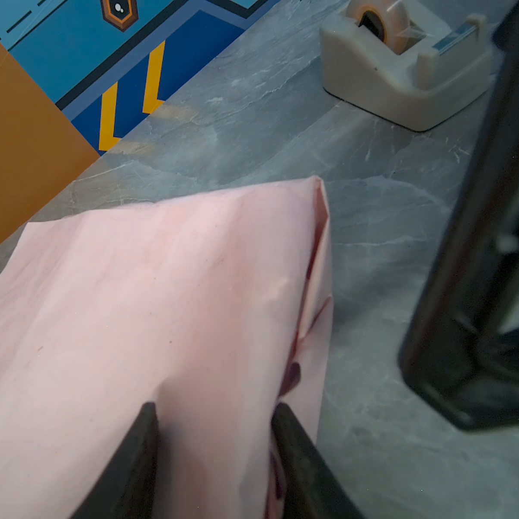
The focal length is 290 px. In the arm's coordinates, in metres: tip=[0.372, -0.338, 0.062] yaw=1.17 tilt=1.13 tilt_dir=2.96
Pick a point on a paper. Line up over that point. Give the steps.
Paper: at (168, 301)
Where the gripper would land: (214, 423)
Offset right in the picture ≈ -0.016 m
Offset up in the picture ≈ 0.040 m
Picture right, in the arm's axes = (cos(yaw), sin(yaw)) = (cos(1.17), sin(1.17)) = (0.390, 0.921)
Picture up, in the arm's axes = (-sin(yaw), cos(yaw)) = (-0.921, 0.390)
Move = offset right × picture right + offset up × picture up = -0.016 × (0.390, 0.921) + 0.040 × (-0.921, 0.390) = (-0.043, 0.001) m
Target = tip + move = (0.372, -0.338) + (-0.043, 0.001) = (0.329, -0.337) m
Distance to move = √((-0.043)² + 0.001²) = 0.043 m
Lined up before moving (within 0.02 m)? 0.043 ≥ 0.02, so no
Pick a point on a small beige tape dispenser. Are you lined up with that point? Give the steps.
Small beige tape dispenser: at (405, 67)
Where the gripper would land: (214, 423)
Offset right in the picture ≈ 0.123 m
Offset up in the picture ≈ 0.193 m
Picture right, in the arm's axes = (cos(yaw), sin(yaw)) = (cos(1.17), sin(1.17)) = (0.390, 0.921)
Picture up, in the arm's axes = (-sin(yaw), cos(yaw)) = (-0.921, 0.390)
Move = offset right × picture right + offset up × picture up = 0.123 × (0.390, 0.921) + 0.193 × (-0.921, 0.390) = (-0.130, 0.189) m
Target = tip + move = (0.372, -0.338) + (-0.130, 0.189) = (0.242, -0.149) m
Distance to move = √((-0.130)² + 0.189²) = 0.229 m
Lined up (within 0.02 m)? 0.229 ≥ 0.02, so no
